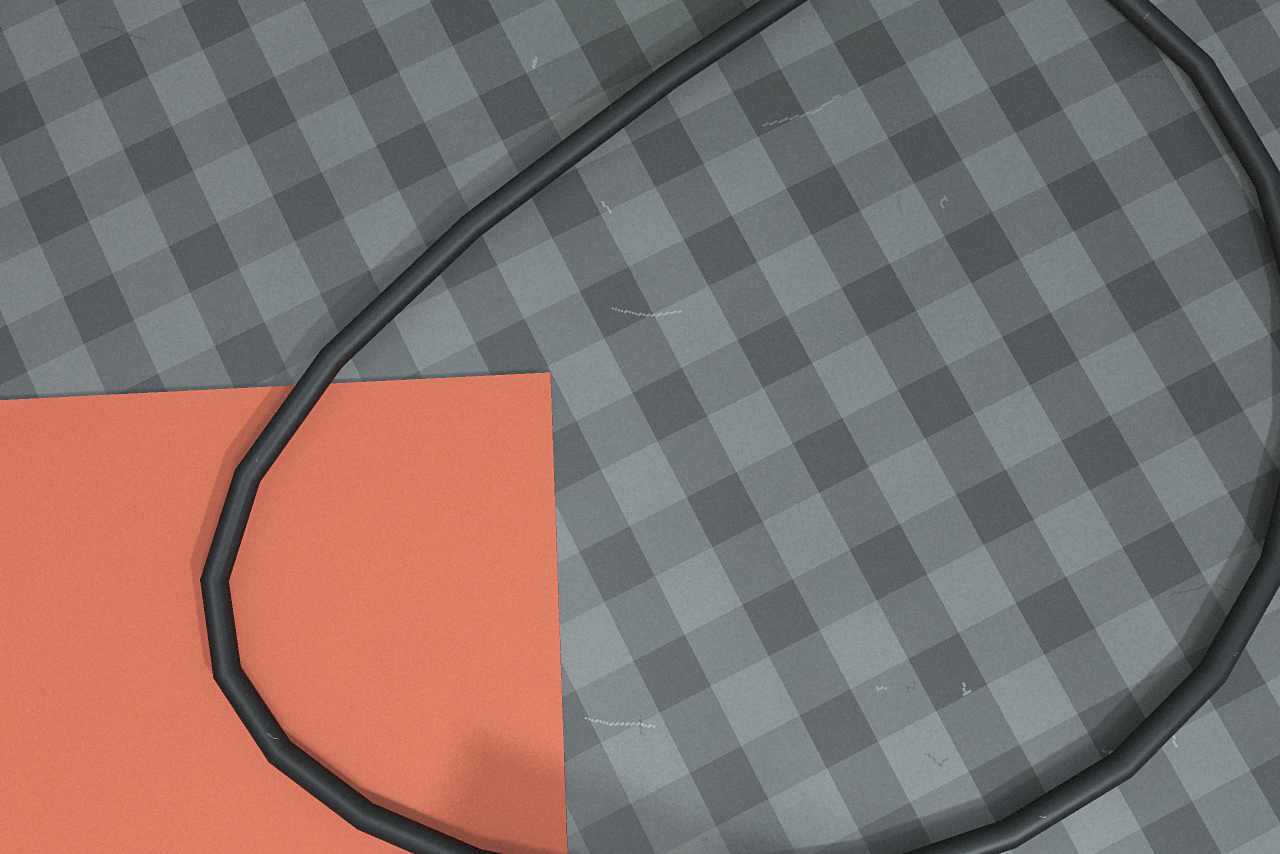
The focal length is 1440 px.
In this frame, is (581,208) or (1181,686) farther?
(581,208)

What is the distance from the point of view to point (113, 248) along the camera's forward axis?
258 mm

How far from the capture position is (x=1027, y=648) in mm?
242

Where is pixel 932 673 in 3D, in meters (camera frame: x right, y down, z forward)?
(0.049, 0.041, 0.241)

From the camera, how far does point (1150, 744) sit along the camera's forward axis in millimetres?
233

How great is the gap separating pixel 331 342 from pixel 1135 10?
15.4 centimetres

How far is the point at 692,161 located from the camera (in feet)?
0.85

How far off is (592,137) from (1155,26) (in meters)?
0.10

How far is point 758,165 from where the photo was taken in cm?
25.8

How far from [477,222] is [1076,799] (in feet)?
0.46

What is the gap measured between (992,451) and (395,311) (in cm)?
10.6

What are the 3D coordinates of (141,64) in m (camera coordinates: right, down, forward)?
(-0.092, -0.067, 0.265)

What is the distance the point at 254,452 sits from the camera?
0.804 feet

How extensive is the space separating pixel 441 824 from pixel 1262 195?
0.18 meters

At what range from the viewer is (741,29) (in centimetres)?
25.7

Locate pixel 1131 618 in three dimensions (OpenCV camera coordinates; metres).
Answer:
(0.083, 0.032, 0.242)

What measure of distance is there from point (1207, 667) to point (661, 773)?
91 millimetres

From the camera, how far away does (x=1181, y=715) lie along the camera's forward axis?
23.3 centimetres

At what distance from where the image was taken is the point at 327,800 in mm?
235
